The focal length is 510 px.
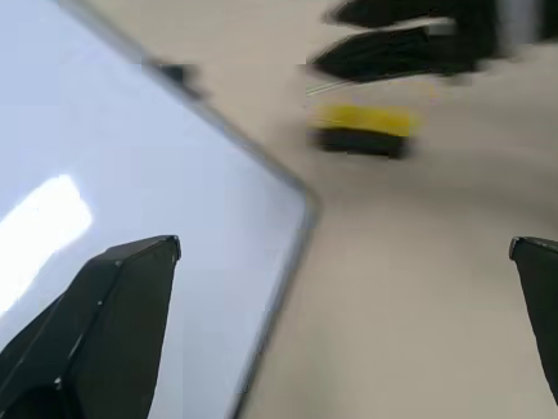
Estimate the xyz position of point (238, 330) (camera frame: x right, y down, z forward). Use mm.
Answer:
(-17, 52, 217)

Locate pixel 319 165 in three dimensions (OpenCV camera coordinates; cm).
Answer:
(2.6, -2.8, 32.3)

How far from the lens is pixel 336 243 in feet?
0.894

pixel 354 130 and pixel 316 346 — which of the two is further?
pixel 354 130

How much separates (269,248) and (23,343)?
0.631 feet

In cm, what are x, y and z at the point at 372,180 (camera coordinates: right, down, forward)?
(5.8, -1.8, 31.1)

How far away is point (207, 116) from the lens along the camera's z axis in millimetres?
285

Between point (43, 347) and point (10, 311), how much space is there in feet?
0.398

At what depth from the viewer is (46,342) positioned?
0.210 feet

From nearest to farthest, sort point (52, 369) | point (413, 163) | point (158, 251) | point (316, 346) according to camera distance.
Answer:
point (52, 369) → point (158, 251) → point (316, 346) → point (413, 163)

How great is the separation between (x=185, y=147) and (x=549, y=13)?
193mm

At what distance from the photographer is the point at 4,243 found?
0.180 meters

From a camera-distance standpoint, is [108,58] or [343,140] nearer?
[108,58]

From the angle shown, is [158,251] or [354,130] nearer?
[158,251]

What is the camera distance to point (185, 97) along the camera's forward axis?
282 millimetres

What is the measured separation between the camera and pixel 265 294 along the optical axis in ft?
0.780

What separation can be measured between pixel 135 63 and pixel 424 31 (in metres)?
0.153

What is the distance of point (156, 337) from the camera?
0.091 meters

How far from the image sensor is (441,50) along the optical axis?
0.265 metres

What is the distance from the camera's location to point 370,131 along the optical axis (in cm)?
33.1

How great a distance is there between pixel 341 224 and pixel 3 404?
0.236 meters

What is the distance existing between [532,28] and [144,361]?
0.249 metres

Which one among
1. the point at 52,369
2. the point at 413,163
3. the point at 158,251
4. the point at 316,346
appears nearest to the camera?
the point at 52,369
